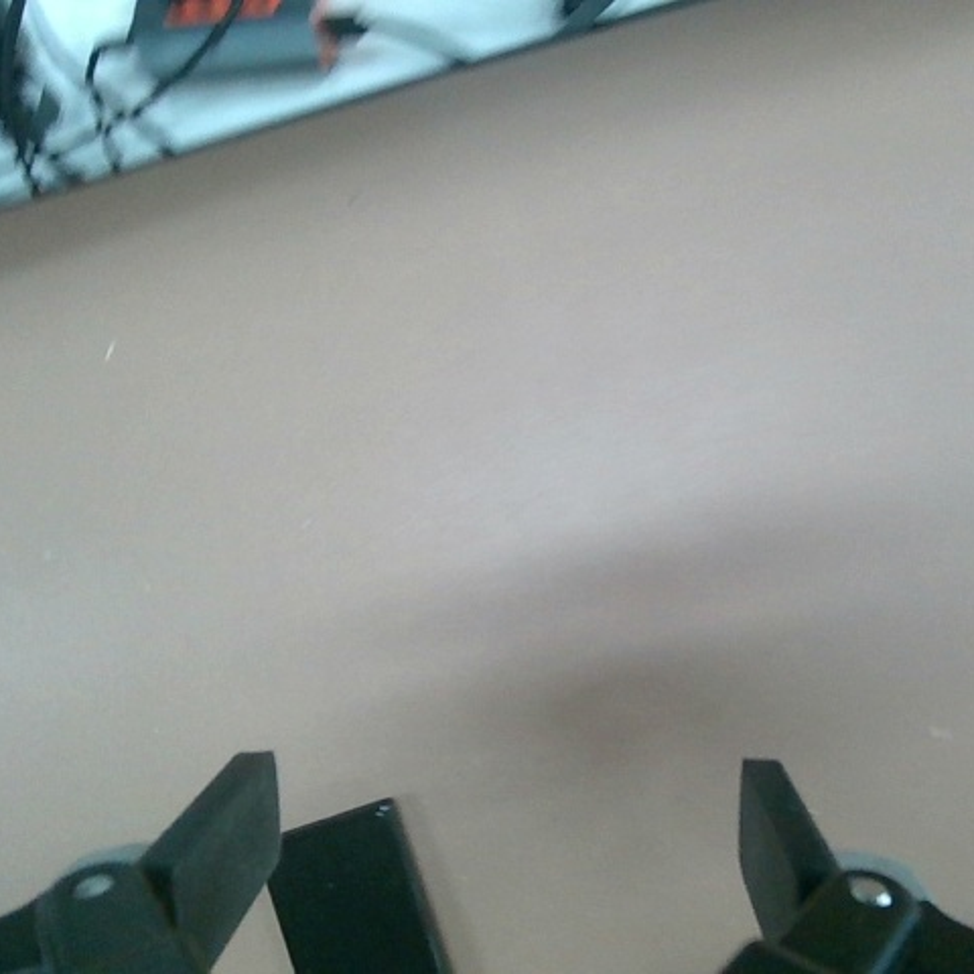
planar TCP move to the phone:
left by 3.6 in, down by 6.5 in
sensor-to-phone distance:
15.2 in
